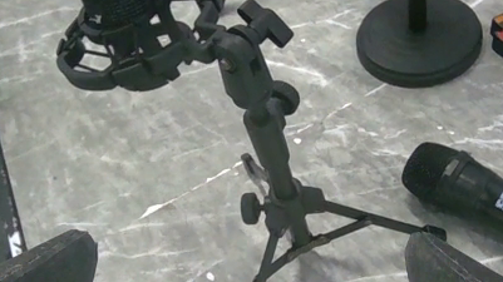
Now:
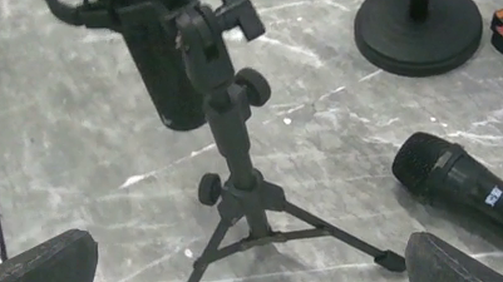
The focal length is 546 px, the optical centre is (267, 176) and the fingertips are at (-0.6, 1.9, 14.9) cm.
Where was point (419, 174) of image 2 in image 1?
[428, 184]
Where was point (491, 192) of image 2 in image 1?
[500, 196]
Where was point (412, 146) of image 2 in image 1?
[419, 156]
